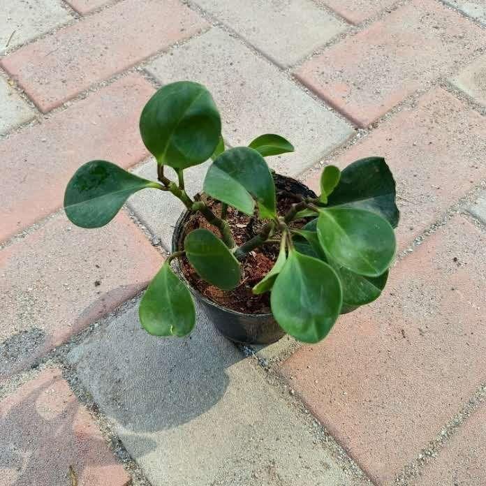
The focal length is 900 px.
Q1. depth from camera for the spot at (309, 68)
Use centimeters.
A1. 89.7 cm

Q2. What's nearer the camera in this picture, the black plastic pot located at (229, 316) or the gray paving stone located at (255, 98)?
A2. The black plastic pot

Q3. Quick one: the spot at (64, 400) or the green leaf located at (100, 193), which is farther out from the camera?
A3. The spot at (64, 400)

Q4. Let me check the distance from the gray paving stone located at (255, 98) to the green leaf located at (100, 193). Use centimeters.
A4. 33.8 cm

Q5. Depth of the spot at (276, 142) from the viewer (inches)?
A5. 23.5 in

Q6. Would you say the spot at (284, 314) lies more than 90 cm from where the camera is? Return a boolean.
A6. False

